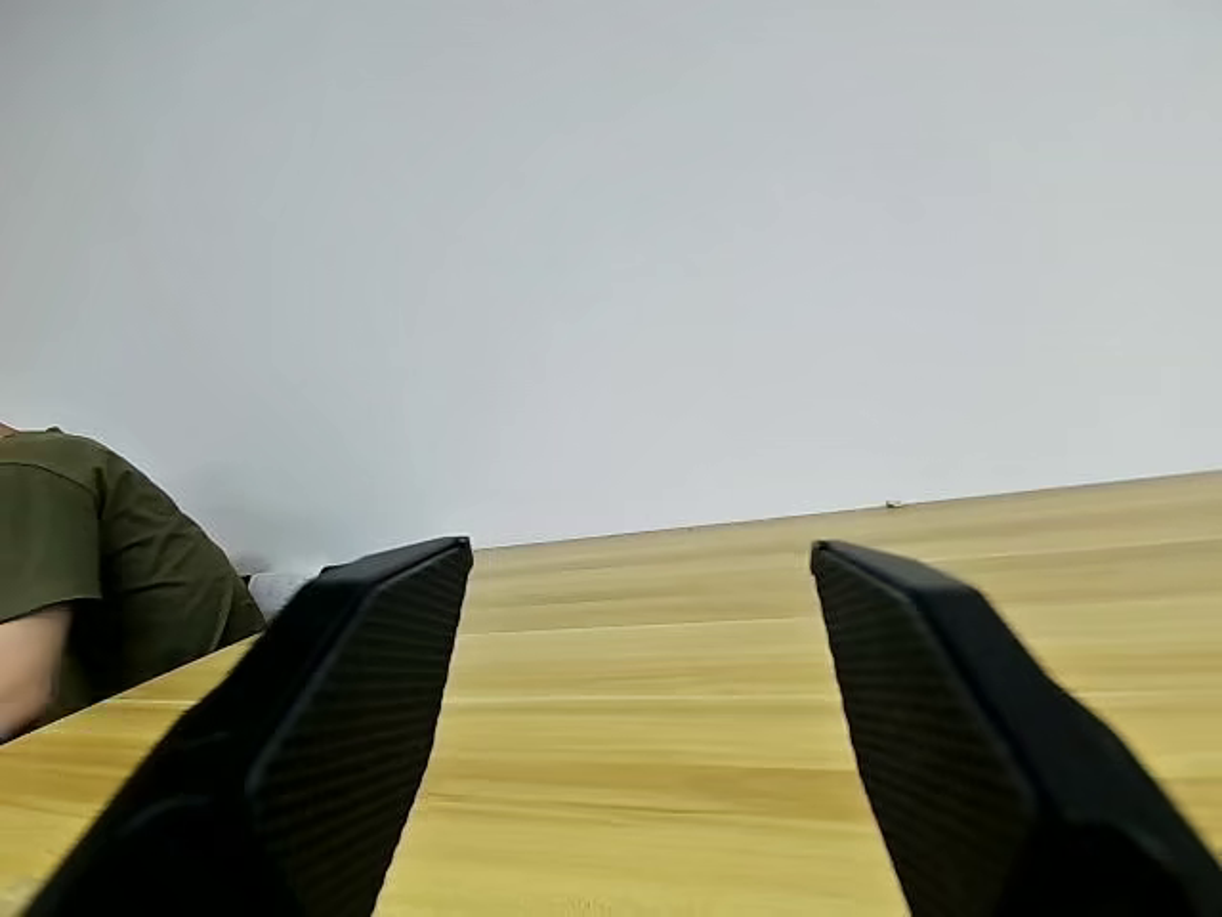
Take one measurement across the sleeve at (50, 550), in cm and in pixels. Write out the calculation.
Physical size ≈ 13.9 cm
Endpoints: (50, 472), (50, 604)
Size in the image = 604 − 472 = 132 px
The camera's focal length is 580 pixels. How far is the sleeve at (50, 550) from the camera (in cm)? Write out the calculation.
Distance from the camera = focal length × physical size / size in the image = 580 × 13.9 / 132 = 61.1 cm
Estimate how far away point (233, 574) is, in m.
0.758
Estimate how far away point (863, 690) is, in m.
0.081
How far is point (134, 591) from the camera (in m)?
0.669
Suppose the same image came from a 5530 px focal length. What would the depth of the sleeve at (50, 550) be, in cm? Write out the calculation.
Distance from the camera = focal length × physical size / size in the image = 5530 × 13.9 / 132 = 582.3 cm
